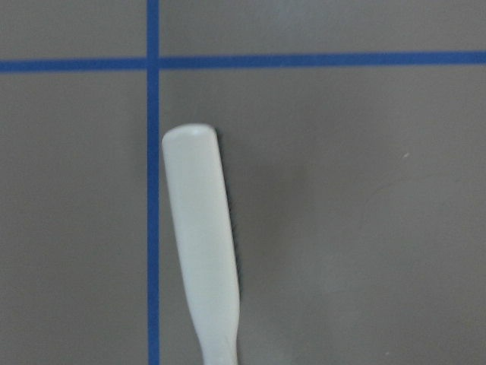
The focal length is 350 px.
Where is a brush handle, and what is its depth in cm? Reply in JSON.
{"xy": [190, 146], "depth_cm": 27.0}
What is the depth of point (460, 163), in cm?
27.8
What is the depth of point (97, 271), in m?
0.303
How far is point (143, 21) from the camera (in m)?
0.285
